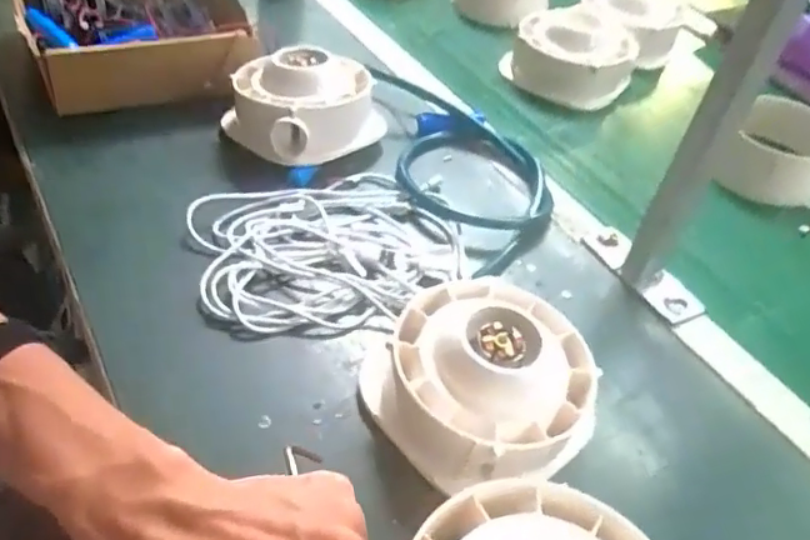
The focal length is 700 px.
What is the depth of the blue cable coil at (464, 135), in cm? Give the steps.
Edge pixels: (369, 66), (522, 251)
True span ≈ 23.2 cm
Span in pixels = √((522 − 369)² + (251 − 66)²) = 240 px
Distance = focal length × true span ÷ span in pixels = 700 × 23.2 ÷ 240 = 67.7 cm
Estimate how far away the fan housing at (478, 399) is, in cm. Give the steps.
Edge pixels: (358, 386), (597, 386)
True span ≈ 15.4 cm
Span in pixels = 597 − 358 = 239 px
Distance = focal length × true span ÷ span in pixels = 700 × 15.4 ÷ 239 = 45.1 cm
